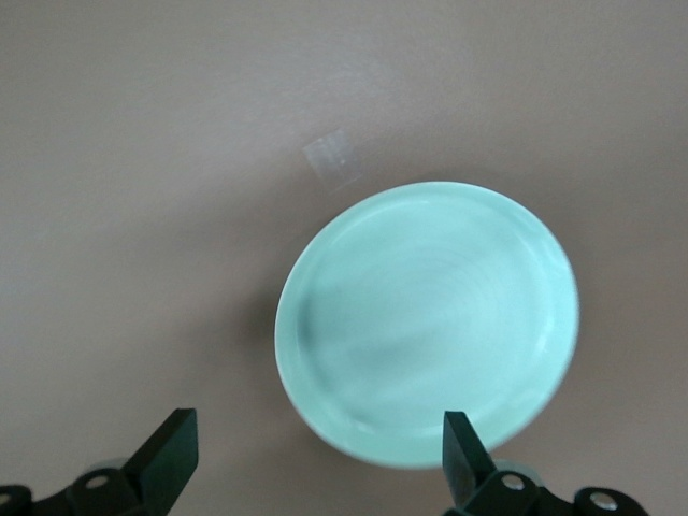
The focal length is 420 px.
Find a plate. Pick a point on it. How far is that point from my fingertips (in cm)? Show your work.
Where the fingertips would meet: at (321, 420), depth ≈ 16.4 cm
Plate: at (428, 303), depth ≈ 26.4 cm
Forward = object depth - fingertip depth = 26.4 - 16.4 = 10.0 cm
Right of the fingertips ≈ 6.2 cm
Down from the fingertips ≈ -3.6 cm
Straight-line distance = √(forward² + right² + down²) = √(10.0² + 6.2² + (-3.6)²) = 12.3 cm
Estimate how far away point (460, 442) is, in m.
0.126
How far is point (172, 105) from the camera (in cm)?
22.4
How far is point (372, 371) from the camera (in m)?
0.273
